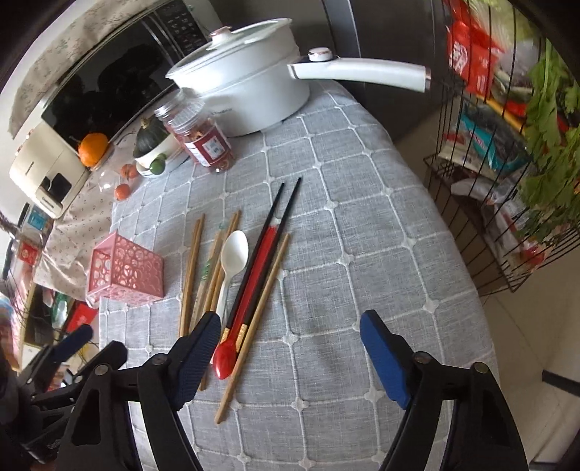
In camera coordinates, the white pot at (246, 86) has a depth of 252 mm.
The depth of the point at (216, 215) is 303 mm.
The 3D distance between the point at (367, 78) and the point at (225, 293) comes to 337 mm.
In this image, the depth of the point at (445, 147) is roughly 285 mm.
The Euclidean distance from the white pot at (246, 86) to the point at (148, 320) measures 372 mm.
